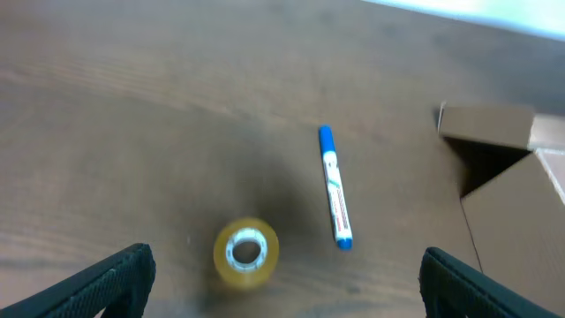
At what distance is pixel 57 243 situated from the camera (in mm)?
241

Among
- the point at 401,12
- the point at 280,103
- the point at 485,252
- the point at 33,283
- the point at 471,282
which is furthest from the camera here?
the point at 401,12

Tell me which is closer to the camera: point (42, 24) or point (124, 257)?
point (124, 257)

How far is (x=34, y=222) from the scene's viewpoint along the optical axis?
24.7cm

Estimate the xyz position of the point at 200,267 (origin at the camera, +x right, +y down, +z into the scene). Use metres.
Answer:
(-0.072, 0.093, 0.247)

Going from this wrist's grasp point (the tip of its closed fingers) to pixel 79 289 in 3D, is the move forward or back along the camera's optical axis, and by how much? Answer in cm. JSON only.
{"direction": "back", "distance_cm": 3.1}

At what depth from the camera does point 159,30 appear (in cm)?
40.8

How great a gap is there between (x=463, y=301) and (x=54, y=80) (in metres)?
0.429

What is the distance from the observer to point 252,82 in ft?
1.237

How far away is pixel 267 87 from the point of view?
0.375m

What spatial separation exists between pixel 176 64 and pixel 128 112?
9.6cm

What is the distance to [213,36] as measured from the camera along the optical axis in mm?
416

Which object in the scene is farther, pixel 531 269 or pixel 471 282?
pixel 531 269

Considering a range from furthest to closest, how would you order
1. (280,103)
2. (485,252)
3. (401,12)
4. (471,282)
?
(401,12), (280,103), (485,252), (471,282)

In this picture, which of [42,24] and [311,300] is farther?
[42,24]

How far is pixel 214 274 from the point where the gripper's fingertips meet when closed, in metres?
0.174

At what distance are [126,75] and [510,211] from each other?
439 millimetres

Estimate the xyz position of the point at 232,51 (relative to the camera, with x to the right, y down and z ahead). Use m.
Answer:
(-0.074, -0.152, 0.404)

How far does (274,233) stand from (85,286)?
7.72 inches

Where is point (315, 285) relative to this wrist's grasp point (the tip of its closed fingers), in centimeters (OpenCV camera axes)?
(2.8, 7.8, 15.7)

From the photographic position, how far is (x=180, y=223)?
0.264 m

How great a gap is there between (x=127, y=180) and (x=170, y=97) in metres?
0.116

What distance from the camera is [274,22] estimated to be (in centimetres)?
45.7

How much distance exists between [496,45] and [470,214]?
38.9 cm

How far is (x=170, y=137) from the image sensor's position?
0.313 meters

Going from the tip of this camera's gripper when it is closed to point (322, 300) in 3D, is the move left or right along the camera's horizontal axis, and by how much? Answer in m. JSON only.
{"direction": "right", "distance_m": 0.034}

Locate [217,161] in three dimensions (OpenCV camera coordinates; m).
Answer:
(-0.071, 0.002, 0.306)
